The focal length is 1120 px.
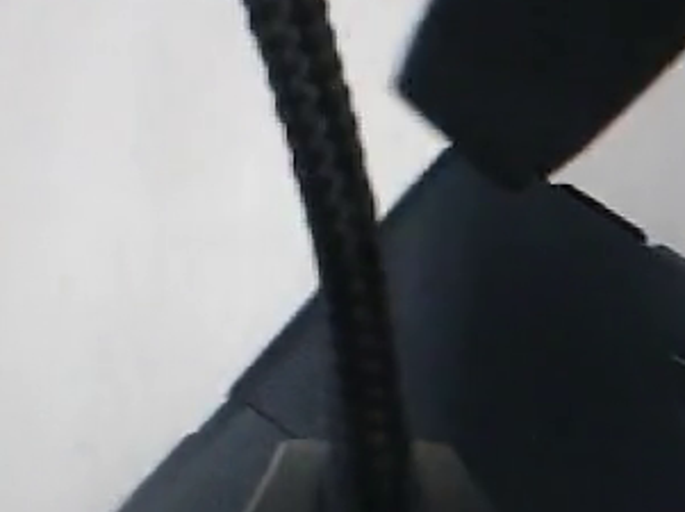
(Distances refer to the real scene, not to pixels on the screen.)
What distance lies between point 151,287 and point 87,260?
2.3 centimetres

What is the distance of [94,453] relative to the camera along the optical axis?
319mm

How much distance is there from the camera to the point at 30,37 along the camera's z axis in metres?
0.40

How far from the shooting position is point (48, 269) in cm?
35.1

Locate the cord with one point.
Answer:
(342, 217)

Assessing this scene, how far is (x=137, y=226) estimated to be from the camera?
1.177 feet

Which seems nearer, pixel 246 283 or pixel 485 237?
pixel 485 237

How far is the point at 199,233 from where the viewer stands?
35.7cm

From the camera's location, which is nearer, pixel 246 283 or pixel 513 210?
pixel 513 210

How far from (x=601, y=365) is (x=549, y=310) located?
0.72 inches

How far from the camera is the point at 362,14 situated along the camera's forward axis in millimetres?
403

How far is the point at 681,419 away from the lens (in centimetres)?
25.6

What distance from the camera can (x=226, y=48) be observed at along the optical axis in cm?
39.6

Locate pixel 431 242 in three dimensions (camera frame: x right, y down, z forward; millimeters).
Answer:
(22, -3, 279)

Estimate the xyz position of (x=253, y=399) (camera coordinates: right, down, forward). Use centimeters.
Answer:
(-2.0, 3.3, 25.6)

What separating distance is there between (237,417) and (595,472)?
0.08 m

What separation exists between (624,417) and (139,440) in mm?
140

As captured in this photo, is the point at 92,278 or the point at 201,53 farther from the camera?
the point at 201,53
